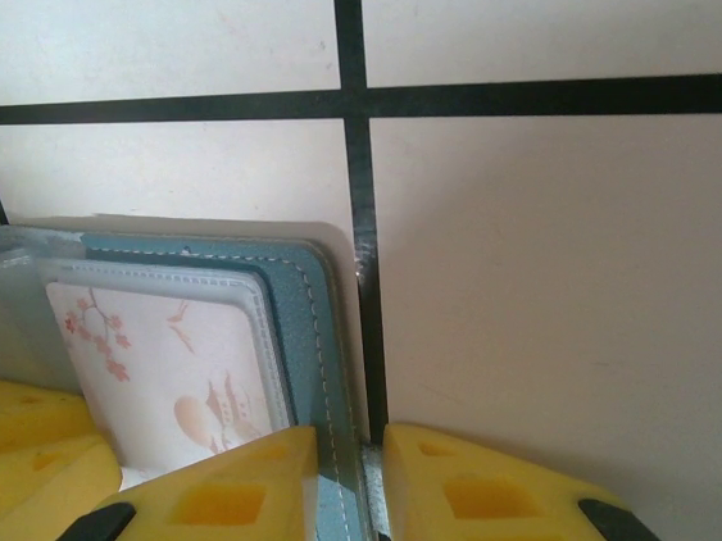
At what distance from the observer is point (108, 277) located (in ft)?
0.320

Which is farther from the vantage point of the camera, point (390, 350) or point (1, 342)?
point (1, 342)

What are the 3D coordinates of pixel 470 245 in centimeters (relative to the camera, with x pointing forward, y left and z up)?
(7.1, -1.5, 0.3)

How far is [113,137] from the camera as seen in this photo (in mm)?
92

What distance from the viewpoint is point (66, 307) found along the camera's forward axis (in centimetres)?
10.5

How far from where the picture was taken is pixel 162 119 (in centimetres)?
8.5

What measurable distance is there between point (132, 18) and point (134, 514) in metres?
0.074

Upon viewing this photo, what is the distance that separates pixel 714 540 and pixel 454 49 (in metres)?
0.076

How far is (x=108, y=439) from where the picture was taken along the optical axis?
119 millimetres

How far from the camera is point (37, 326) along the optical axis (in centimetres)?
11.8

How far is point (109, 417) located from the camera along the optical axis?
11.5 centimetres

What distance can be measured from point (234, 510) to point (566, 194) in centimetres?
6.2

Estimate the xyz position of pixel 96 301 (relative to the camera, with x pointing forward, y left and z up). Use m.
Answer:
(0.101, 0.054, -0.006)

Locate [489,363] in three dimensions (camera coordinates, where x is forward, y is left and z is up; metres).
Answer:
(0.077, -0.019, -0.014)

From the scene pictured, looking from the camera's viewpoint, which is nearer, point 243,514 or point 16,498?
point 243,514

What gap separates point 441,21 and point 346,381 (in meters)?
0.058

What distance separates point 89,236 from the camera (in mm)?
103

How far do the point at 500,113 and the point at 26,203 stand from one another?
10.8cm

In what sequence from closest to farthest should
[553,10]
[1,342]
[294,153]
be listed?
1. [553,10]
2. [294,153]
3. [1,342]

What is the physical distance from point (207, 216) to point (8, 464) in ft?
0.227

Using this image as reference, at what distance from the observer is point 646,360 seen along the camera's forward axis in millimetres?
67

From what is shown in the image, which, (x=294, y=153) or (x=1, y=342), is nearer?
(x=294, y=153)

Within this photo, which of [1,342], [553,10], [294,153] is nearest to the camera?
[553,10]
